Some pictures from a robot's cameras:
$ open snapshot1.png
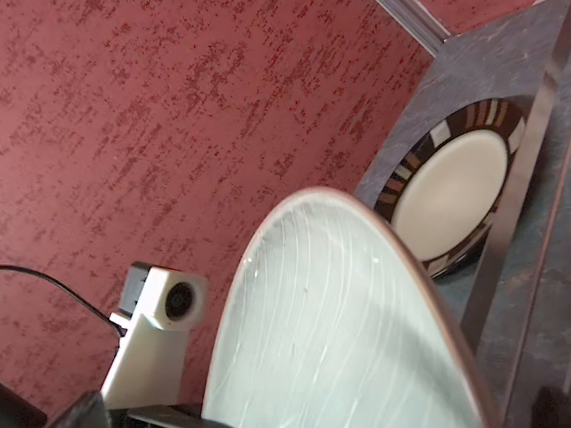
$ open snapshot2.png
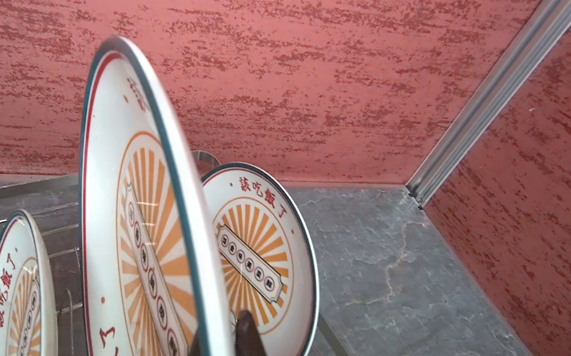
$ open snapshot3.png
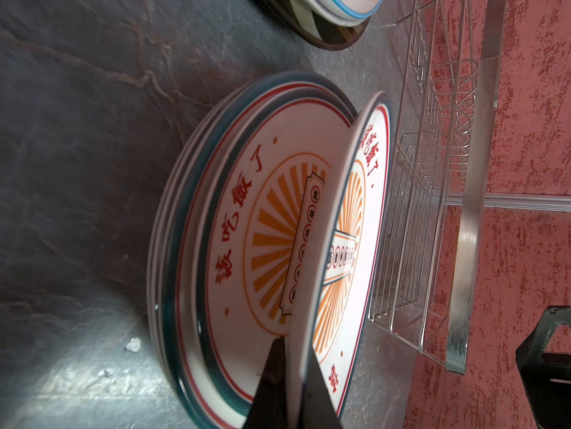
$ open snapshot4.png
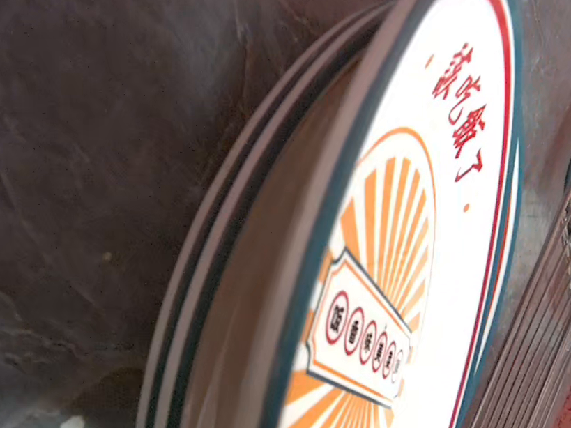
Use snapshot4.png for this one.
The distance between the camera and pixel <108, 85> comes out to 9.5 centimetres.
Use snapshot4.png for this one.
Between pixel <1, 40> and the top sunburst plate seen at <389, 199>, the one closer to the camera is pixel <1, 40>.
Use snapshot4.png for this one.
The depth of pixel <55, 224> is 9.0 centimetres.
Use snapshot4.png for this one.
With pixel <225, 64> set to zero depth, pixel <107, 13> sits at -2.4 centimetres.
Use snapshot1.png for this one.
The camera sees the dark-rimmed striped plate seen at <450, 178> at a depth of 48.2 centimetres.
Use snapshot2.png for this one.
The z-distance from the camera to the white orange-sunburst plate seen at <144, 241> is 15.1 centimetres.
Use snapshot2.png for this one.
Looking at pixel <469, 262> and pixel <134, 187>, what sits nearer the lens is pixel <134, 187>.
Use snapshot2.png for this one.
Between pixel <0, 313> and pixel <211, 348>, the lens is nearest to pixel <211, 348>.
